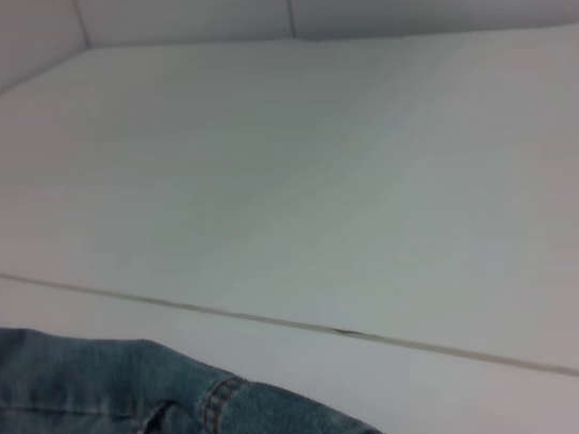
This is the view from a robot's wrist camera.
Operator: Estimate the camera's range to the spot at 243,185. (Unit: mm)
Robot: 562 millimetres.
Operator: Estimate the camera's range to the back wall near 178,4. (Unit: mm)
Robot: 940 millimetres.
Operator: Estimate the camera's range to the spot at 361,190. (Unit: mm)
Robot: 514 millimetres.
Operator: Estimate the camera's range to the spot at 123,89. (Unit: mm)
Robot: 869 millimetres.
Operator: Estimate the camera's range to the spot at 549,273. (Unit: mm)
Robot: 381 millimetres.
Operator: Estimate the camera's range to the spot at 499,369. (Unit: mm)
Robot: 325 millimetres.
